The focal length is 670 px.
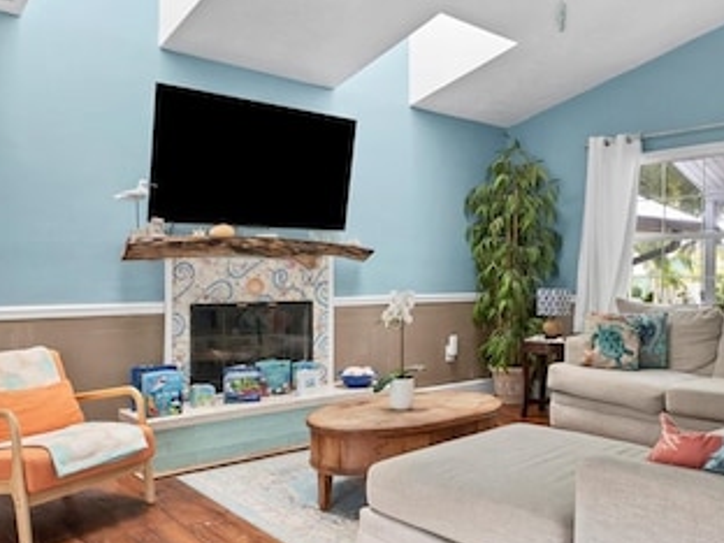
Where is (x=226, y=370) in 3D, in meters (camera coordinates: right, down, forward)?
(-0.86, 0.65, 4.53)

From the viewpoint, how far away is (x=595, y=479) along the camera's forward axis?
1.57 metres

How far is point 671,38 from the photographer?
480 centimetres

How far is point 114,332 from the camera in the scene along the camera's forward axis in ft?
13.8

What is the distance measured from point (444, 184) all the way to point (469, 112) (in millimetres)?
661

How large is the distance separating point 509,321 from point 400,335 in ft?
3.14

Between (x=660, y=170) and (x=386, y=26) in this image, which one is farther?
(x=660, y=170)

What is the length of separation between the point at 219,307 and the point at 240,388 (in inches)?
22.3

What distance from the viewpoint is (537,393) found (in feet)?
18.4

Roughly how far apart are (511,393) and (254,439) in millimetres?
2383

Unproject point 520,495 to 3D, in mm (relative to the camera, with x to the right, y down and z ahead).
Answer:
(454, 633, 1843)

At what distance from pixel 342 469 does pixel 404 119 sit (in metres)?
3.28

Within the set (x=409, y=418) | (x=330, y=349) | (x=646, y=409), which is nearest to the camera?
(x=409, y=418)

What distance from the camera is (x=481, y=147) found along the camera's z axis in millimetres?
6040

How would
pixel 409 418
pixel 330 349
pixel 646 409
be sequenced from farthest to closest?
pixel 330 349, pixel 646 409, pixel 409 418

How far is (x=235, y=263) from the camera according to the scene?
466 centimetres

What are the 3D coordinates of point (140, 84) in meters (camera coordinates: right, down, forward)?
(-1.32, -1.13, 4.32)

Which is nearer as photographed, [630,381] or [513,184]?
[630,381]

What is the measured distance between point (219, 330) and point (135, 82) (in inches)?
63.8

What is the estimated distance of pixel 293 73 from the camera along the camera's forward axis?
15.7 ft

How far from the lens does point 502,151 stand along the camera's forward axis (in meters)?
6.13

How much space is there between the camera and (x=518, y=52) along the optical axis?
4.86 meters
